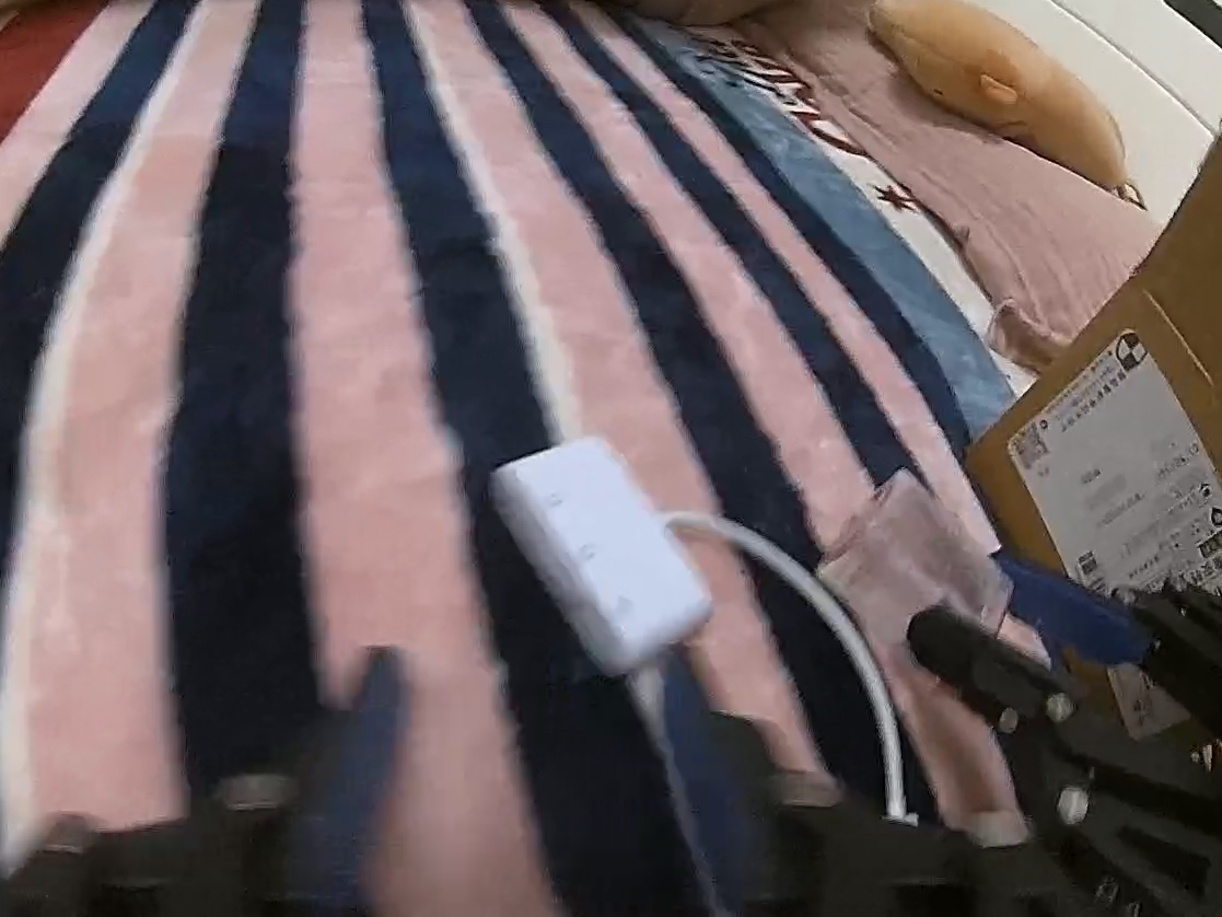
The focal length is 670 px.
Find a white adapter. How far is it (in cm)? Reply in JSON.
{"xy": [573, 505], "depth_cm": 14.9}
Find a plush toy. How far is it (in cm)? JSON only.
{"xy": [956, 50], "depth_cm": 33.4}
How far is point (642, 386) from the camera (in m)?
0.195
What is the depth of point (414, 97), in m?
0.271
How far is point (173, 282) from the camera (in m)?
0.166
